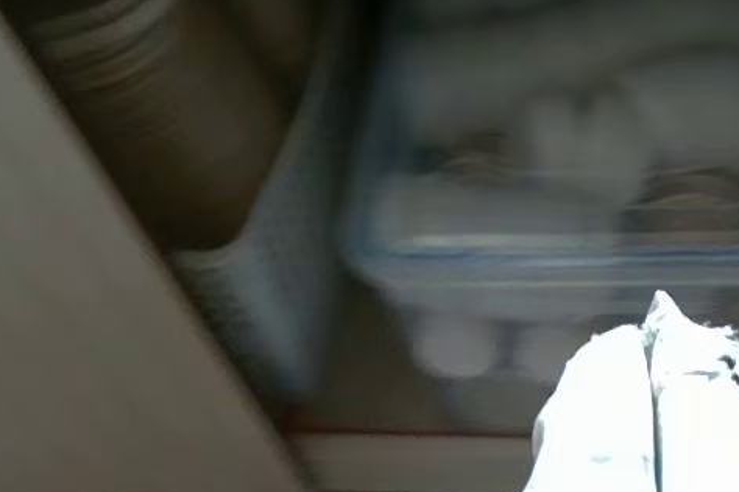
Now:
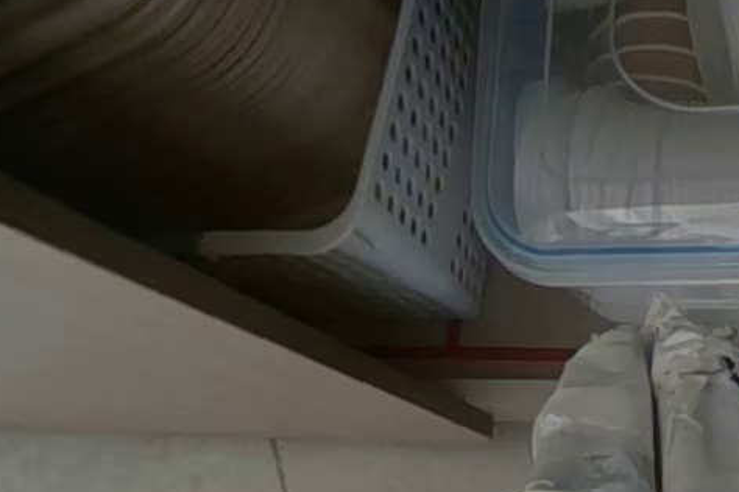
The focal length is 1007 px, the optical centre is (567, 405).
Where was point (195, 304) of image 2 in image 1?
[133, 232]
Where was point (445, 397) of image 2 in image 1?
[282, 440]
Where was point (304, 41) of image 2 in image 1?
[224, 121]
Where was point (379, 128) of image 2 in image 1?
[265, 198]
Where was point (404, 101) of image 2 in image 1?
[289, 184]
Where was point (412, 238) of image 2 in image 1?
[278, 295]
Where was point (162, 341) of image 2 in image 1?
[78, 295]
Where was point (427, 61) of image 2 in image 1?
[309, 167]
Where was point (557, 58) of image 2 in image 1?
[411, 159]
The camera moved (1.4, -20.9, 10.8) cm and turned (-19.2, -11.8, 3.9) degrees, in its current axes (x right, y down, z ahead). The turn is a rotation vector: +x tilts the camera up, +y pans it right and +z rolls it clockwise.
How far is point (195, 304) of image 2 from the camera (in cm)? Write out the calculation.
Match in image 1: (133, 232)
Lens distortion: small
Without the rotation = (133, 232) rotated by (19.2, 11.8, -3.9) degrees = (306, -100)
Disparity in y = -100 - 304 = -404 px
Pixels from centre = -100 - 405 = -505 px
Depth = (focal length · move down - pixels from centre · move ahead) / disparity = (1007 · (-20.9) - (-505) · 10.8) / (-404) = (-21046.3 - (-5454)) / (-404) = -15592.3 / (-404) = 38.6 cm
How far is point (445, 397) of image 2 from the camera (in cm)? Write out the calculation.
Match in image 1: (282, 440)
Lens distortion: small
Without the rotation = (282, 440) rotated by (19.2, 11.8, -3.9) degrees = (482, 110)
Disparity in y = 110 - 397 = -287 px
Pixels from centre = 110 - 405 = -295 px
Depth = (focal length · move down - pixels from centre · move ahead) / disparity = (1007 · (-20.9) - (-295) · 10.8) / (-287) = (-21046.3 - (-3186)) / (-287) = -17860.3 / (-287) = 62.2 cm
